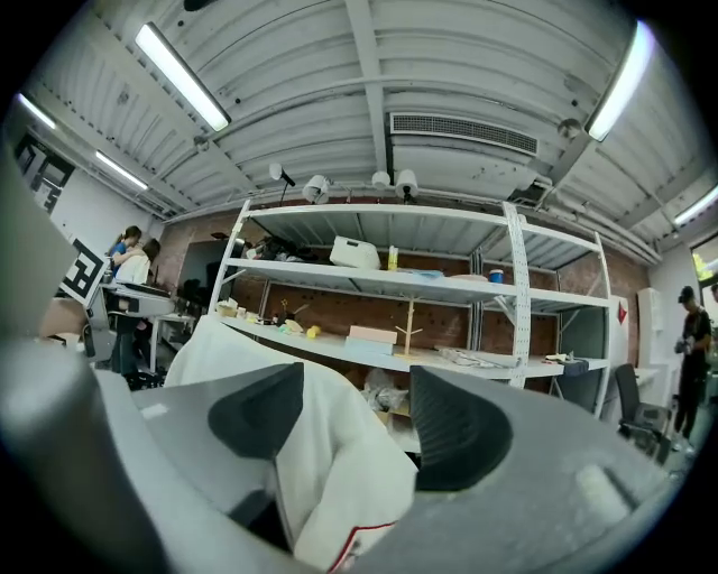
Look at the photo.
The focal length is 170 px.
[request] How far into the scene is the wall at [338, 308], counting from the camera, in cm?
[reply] I'd say 149.4 cm.
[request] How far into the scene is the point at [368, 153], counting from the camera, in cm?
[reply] I'd say 153.1 cm.
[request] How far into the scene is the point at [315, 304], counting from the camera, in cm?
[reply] I'd say 154.6 cm.
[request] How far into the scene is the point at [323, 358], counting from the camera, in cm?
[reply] I'd say 140.1 cm.
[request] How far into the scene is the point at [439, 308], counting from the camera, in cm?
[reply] I'd say 132.9 cm.
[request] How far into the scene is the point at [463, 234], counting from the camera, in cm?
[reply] I'd say 103.7 cm.
